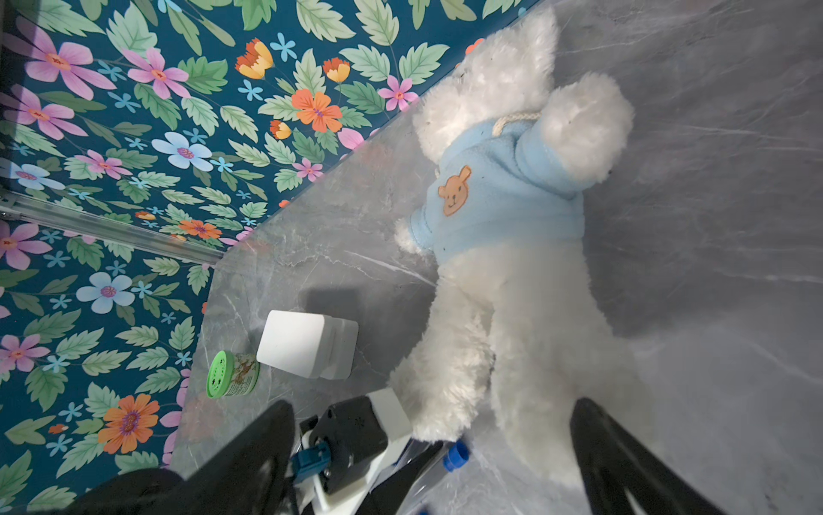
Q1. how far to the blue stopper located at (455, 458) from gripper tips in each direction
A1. Right 24mm / down 158mm / forward 78mm.

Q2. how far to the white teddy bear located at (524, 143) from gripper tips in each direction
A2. Right 56mm / up 65mm / forward 112mm.

